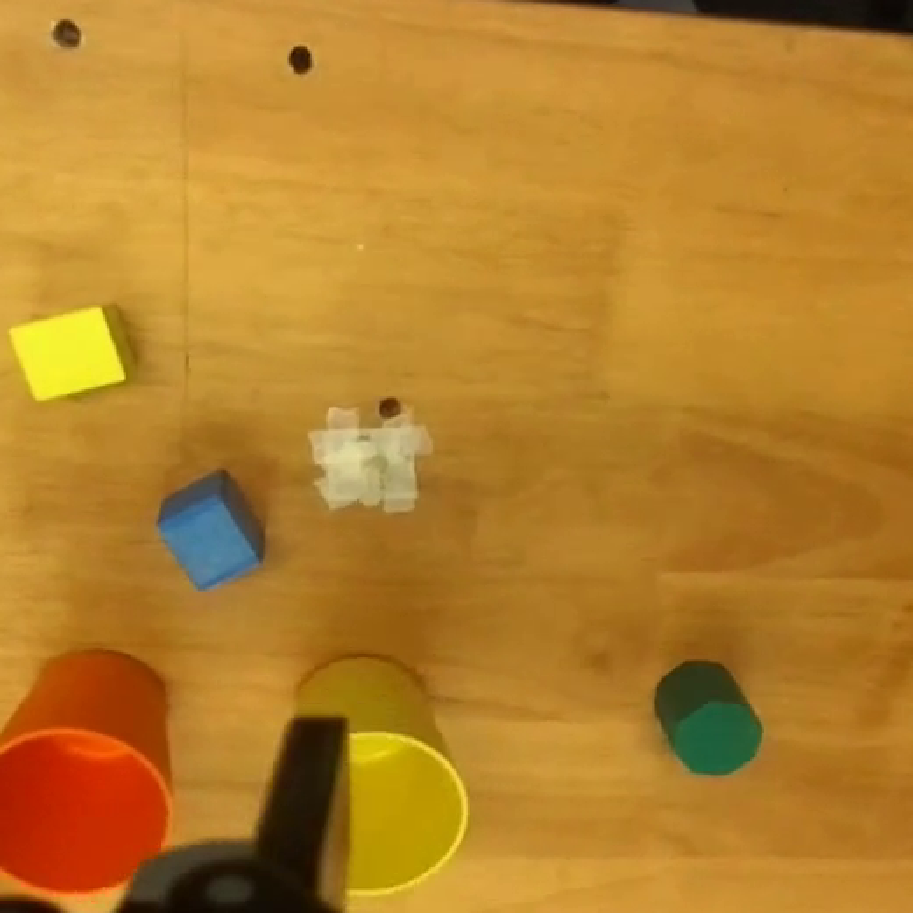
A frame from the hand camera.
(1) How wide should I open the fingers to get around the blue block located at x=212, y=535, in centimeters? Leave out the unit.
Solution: 3.6
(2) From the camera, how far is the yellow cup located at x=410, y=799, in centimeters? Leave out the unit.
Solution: 54.5
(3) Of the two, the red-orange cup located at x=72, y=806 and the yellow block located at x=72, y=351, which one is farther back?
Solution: red-orange cup
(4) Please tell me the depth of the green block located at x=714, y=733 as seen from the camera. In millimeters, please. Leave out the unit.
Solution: 547
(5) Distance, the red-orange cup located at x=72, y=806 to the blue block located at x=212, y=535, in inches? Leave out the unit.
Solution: 5.3
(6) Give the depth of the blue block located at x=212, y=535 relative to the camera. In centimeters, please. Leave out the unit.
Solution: 49.9
